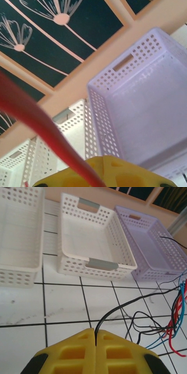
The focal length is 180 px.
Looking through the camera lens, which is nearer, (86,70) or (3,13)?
(3,13)

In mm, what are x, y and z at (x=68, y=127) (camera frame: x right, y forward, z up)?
(-83, 584, -112)

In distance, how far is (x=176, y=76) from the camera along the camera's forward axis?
42.1 cm

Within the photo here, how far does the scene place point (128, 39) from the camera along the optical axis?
0.539m

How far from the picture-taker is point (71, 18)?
0.484 metres

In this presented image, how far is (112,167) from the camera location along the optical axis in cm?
7.4

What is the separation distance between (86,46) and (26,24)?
0.573 ft

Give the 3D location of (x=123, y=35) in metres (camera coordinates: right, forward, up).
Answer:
(0.092, 0.529, 0.174)

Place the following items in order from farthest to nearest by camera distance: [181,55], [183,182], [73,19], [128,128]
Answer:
[73,19], [128,128], [181,55], [183,182]

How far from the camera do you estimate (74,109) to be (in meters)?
0.532

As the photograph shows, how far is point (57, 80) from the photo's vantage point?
60.2 centimetres

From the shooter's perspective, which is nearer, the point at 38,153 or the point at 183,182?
the point at 183,182

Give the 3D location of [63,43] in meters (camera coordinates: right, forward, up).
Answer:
(-0.089, 0.526, 0.147)

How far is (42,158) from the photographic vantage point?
531 millimetres

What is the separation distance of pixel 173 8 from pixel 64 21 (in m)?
0.307

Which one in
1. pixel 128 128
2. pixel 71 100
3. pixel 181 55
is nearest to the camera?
pixel 181 55

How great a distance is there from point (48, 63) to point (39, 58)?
0.030 metres

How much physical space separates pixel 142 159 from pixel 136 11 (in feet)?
1.287

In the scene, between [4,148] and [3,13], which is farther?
[4,148]

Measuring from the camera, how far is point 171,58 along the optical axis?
0.467 m

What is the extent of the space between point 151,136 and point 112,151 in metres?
0.092

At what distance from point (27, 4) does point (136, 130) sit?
16.29 inches

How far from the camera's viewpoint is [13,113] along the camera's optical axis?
35 mm
